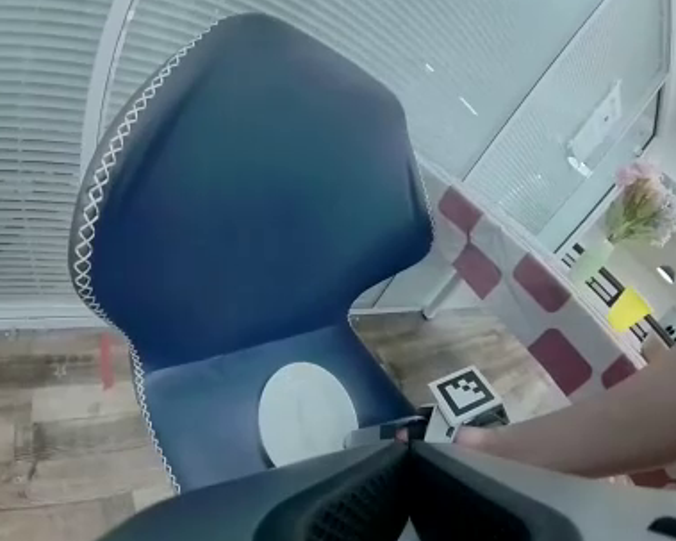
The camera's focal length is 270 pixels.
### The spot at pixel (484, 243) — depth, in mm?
roughly 370 millimetres

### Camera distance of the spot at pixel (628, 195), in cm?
roughly 37.8 centimetres

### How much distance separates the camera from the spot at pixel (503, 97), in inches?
roughly 31.2 inches

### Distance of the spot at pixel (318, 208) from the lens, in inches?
roughly 13.1 inches

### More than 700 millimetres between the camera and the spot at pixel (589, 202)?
yes

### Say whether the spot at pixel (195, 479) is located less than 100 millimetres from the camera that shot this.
no

